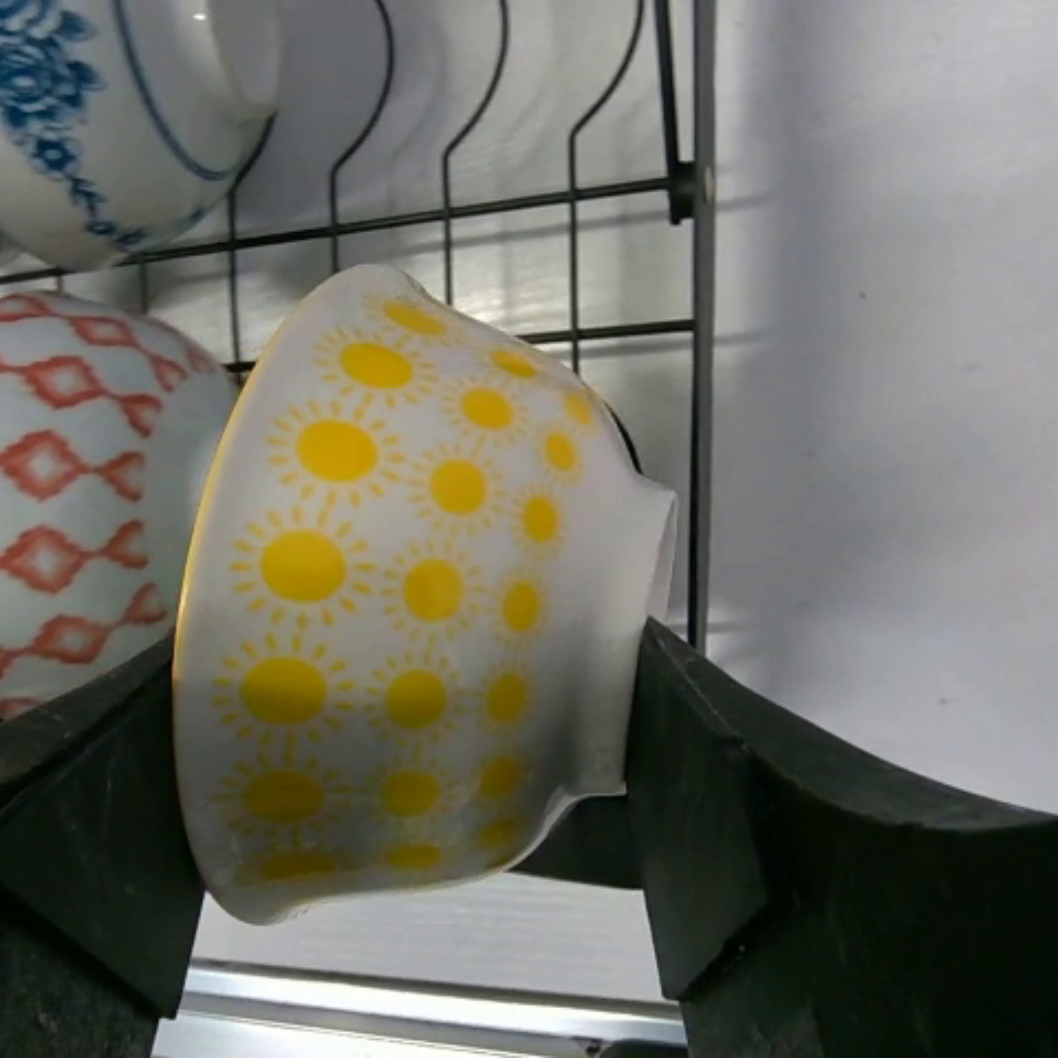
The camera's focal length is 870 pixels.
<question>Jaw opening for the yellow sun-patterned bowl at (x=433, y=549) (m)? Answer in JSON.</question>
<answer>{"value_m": 0.065}</answer>
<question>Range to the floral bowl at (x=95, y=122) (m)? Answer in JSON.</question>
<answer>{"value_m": 0.193}</answer>
